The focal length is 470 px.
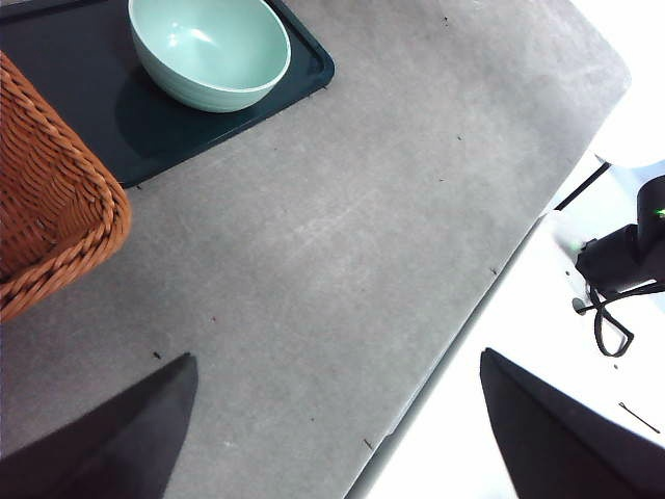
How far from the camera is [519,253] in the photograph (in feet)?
1.652

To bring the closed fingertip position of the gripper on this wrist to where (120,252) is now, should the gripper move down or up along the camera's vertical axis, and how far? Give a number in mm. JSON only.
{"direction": "up", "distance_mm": 28}

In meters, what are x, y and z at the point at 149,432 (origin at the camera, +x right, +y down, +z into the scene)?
(-0.039, 0.037, 0.097)

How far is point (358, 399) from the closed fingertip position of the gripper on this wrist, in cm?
24.2

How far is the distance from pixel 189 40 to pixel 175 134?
10.1cm

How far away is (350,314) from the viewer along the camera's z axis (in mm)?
377

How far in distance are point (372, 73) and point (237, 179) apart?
22.2 cm

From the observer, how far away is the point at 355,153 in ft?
1.485

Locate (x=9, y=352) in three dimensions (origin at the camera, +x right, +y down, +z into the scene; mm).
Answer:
(-187, 58, 269)

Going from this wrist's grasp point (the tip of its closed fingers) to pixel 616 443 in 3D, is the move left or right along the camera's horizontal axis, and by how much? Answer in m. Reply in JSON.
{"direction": "right", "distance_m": 0.044}

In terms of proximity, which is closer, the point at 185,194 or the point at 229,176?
the point at 185,194

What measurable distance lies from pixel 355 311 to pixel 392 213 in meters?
0.110

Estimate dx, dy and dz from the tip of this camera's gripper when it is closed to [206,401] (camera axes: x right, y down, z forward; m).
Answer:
(-0.087, 0.068, 0.181)

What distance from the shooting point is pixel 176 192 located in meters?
0.354

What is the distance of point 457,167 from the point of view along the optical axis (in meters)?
0.512

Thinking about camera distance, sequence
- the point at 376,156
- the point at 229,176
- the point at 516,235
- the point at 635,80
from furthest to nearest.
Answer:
1. the point at 635,80
2. the point at 516,235
3. the point at 376,156
4. the point at 229,176

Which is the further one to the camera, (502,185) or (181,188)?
(502,185)

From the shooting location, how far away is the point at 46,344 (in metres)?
0.278

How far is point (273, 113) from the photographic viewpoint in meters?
0.429

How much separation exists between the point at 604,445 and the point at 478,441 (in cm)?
33.4

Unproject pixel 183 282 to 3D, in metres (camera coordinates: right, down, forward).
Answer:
(-0.109, 0.022, 0.328)

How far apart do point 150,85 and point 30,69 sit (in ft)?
0.266

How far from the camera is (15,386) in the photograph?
0.263 m

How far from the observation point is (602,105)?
72.7 cm

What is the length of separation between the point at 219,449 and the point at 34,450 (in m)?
0.237

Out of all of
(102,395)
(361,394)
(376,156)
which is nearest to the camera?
(102,395)

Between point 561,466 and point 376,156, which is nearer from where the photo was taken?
point 561,466
